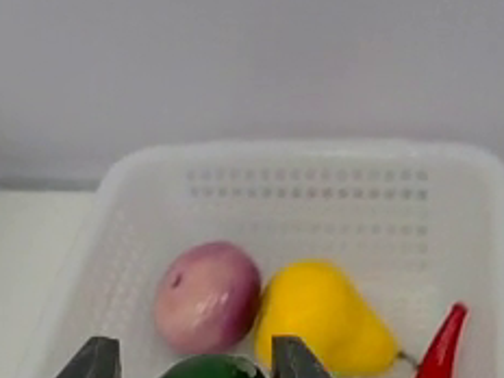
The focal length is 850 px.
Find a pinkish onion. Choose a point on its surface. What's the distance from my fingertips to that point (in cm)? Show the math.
Where the fingertips would meet: pixel (197, 355), depth ≈ 14.9 cm
Pinkish onion: pixel (211, 285), depth ≈ 54.5 cm
Ahead = object depth − fingertip depth = 54.5 − 14.9 = 39.6 cm
Right of the fingertips ≈ -0.1 cm
Down from the fingertips ≈ 0.9 cm
Straight-line distance = √(ahead² + right² + down²) = √(39.6² + (-0.1)² + 0.9²) = 39.6 cm
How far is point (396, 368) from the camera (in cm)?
54.8
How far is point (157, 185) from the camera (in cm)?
59.0
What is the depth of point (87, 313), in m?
0.527
